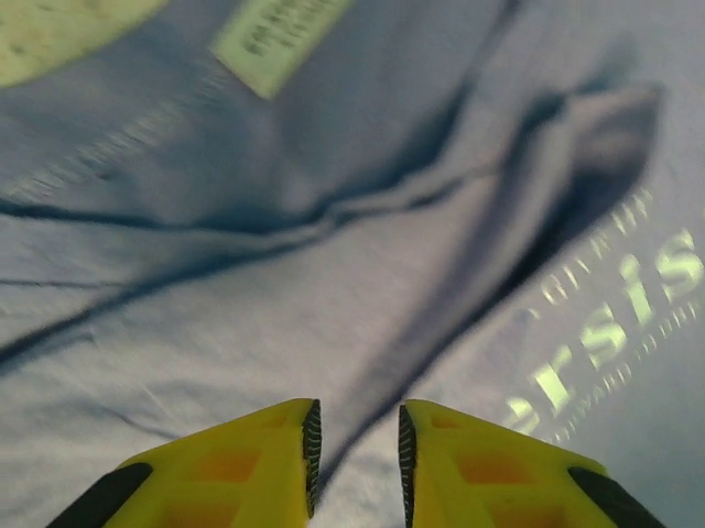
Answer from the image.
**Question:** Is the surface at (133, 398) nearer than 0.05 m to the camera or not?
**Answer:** nope

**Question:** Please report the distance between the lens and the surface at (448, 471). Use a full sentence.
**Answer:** The camera sees the surface at (448, 471) at a depth of 0.062 m.

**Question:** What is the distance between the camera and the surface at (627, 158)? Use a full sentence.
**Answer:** In camera coordinates, the surface at (627, 158) has a depth of 0.165 m.

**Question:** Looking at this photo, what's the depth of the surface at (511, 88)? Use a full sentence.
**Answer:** Relative to the camera, the surface at (511, 88) sits at a depth of 0.134 m.

